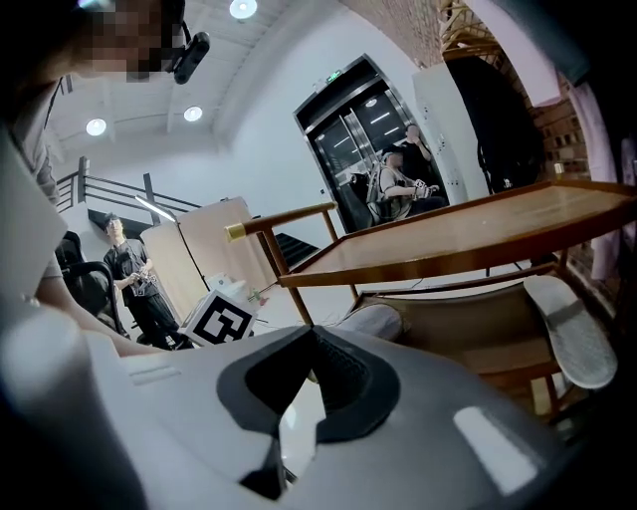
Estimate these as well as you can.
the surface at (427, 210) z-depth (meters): 1.220
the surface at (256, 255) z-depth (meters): 2.657
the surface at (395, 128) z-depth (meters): 1.913
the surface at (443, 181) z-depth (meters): 1.711
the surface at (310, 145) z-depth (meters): 2.696
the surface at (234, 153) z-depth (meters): 3.982
